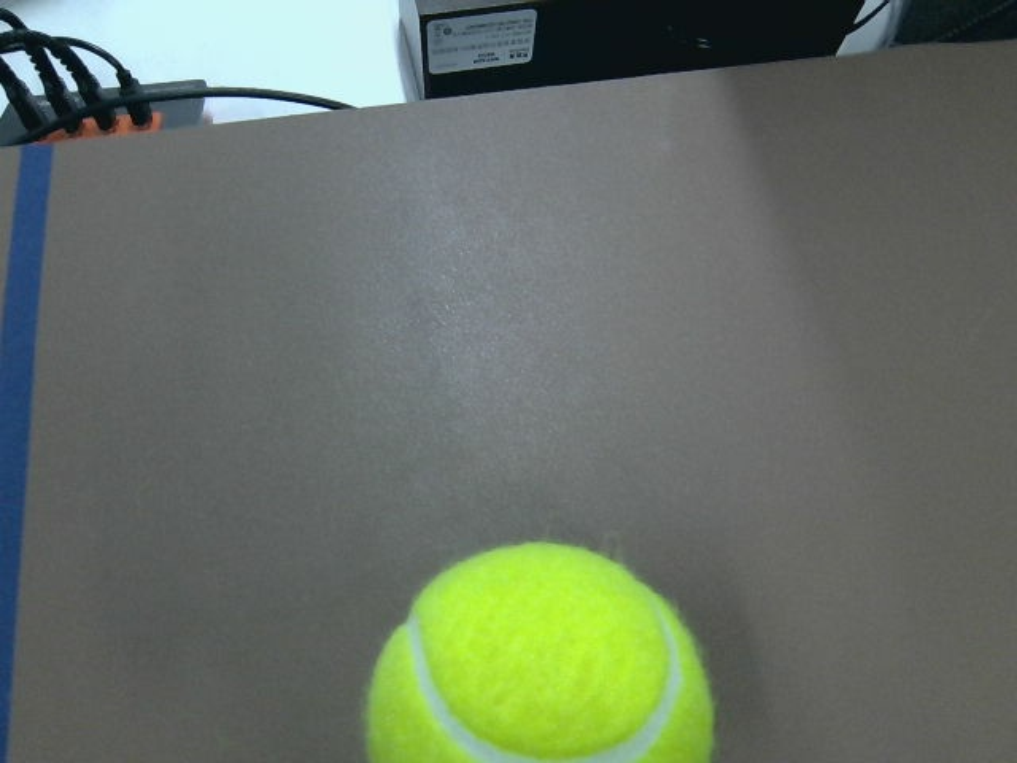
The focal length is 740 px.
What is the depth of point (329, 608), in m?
0.188
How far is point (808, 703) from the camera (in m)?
0.184
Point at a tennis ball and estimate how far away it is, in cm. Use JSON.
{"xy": [534, 652], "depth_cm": 12.7}
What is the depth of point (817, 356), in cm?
22.3
